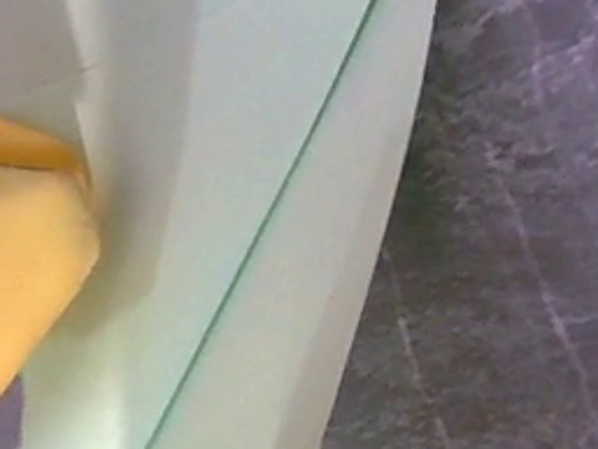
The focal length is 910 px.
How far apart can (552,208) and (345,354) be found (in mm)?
33

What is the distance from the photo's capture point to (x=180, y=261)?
0.132 m

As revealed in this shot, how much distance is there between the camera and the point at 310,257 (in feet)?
0.382

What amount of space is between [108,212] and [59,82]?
2.5cm

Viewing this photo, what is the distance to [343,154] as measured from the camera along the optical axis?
0.365 ft

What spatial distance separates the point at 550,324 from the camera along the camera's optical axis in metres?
0.096

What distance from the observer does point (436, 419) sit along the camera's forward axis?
0.106 metres

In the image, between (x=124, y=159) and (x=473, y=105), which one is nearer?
(x=473, y=105)

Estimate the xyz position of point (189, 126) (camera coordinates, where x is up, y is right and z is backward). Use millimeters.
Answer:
(14, -16, -128)

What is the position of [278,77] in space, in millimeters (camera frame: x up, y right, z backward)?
(19, -3, -116)

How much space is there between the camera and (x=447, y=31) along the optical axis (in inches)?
3.94

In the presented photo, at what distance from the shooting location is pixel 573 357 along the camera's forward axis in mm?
94

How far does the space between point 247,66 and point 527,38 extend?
0.039 meters

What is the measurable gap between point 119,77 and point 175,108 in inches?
0.53

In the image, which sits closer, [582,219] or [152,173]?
[582,219]

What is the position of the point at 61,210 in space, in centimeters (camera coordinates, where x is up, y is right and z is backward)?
(0.2, -3.2, -12.3)

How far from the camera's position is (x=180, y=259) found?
0.132m

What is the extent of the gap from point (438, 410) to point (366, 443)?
0.47 inches

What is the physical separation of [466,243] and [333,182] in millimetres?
20

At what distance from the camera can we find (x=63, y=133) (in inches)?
5.86
